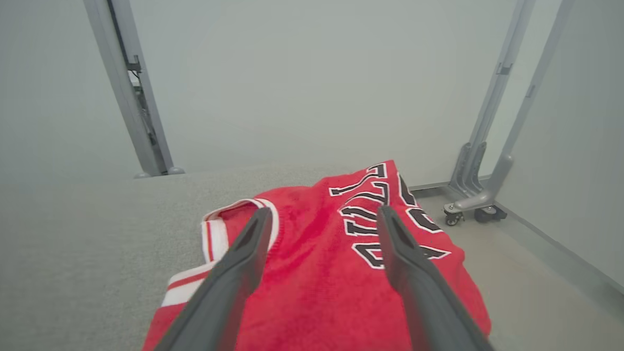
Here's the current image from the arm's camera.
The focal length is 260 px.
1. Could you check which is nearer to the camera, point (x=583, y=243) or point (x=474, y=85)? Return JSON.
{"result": "point (x=583, y=243)"}
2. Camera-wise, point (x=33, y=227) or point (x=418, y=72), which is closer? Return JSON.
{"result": "point (x=33, y=227)"}
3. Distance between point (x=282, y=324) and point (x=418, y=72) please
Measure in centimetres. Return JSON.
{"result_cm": 69.6}
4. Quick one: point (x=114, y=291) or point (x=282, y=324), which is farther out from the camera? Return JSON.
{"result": "point (x=114, y=291)"}
